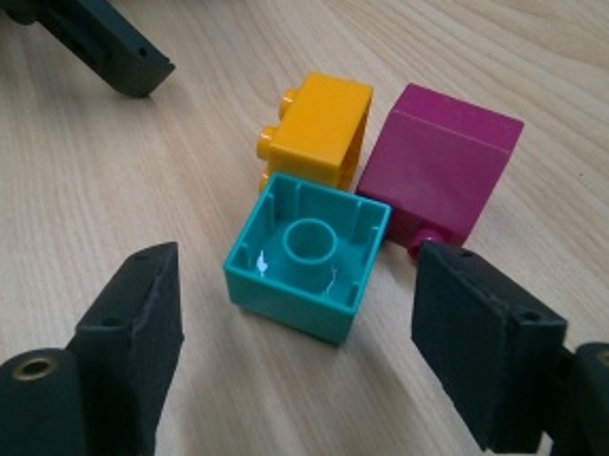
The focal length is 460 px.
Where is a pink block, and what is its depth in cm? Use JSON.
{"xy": [446, 141], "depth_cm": 11.4}
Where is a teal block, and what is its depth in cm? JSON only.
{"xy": [302, 253], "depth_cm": 11.8}
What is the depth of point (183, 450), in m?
0.11
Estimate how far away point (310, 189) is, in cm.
11.8
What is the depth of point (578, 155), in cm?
15.1
